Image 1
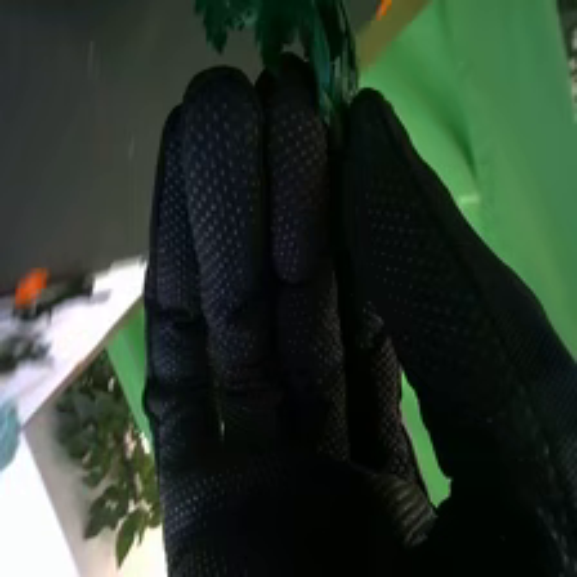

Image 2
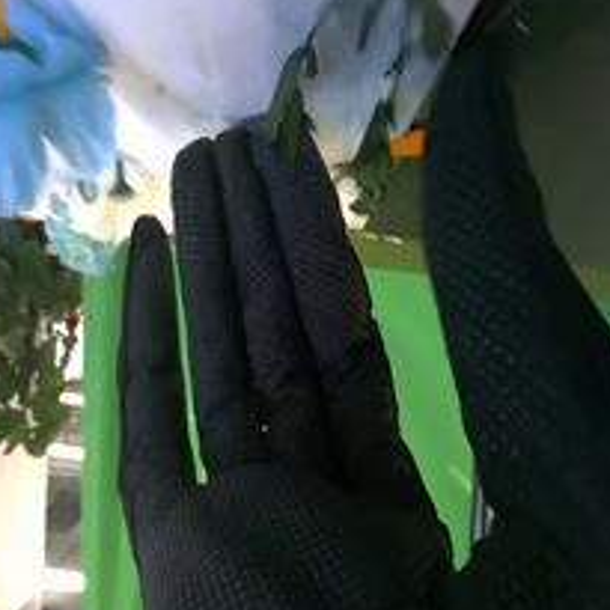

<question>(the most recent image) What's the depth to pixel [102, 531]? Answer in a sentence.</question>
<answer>The camera sees pixel [102, 531] at a depth of 1223 mm.</answer>
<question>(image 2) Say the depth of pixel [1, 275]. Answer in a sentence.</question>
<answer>Measured from the camera, pixel [1, 275] is 2391 mm away.</answer>
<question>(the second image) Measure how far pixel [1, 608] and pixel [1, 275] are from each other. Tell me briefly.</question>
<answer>Straight-line distance, pixel [1, 608] to pixel [1, 275]: 1617 mm.</answer>
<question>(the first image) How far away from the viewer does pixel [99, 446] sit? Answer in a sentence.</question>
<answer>The range from the camera to pixel [99, 446] is 2741 mm.</answer>
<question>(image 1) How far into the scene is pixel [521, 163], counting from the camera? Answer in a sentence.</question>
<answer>The depth of pixel [521, 163] is 1131 mm.</answer>
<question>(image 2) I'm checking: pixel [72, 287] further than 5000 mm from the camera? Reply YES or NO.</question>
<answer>NO</answer>
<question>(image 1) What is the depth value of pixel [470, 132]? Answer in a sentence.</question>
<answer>The range from the camera to pixel [470, 132] is 1136 mm.</answer>
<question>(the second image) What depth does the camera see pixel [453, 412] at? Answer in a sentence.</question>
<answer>The scene depth at pixel [453, 412] is 1215 mm.</answer>
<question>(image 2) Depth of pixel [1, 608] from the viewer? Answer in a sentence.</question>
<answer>Pixel [1, 608] is at a depth of 2730 mm.</answer>
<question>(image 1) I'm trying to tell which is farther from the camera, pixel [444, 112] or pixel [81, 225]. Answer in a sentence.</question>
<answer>Depth comparison of pixel [444, 112] and pixel [81, 225]: the farther is pixel [444, 112].</answer>
